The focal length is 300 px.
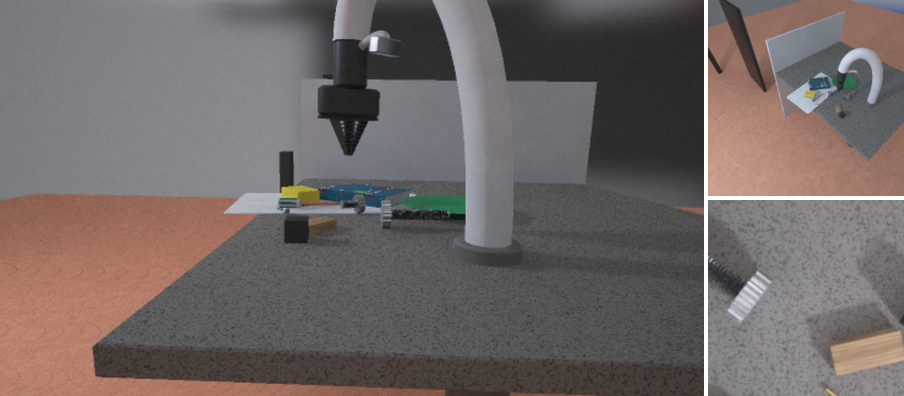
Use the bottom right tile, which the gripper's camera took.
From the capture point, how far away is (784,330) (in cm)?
28.2

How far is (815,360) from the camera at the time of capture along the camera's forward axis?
11.27 inches

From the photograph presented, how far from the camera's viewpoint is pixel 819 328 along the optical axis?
11.19 inches

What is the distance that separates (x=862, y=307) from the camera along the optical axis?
0.286 m

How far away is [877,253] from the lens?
0.930 ft

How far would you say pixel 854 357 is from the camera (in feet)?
0.891

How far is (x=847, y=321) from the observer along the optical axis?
0.938 ft

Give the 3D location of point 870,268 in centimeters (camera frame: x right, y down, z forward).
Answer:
(6.1, -2.7, 28.4)

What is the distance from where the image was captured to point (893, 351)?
27.4 cm

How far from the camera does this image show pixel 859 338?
0.275m
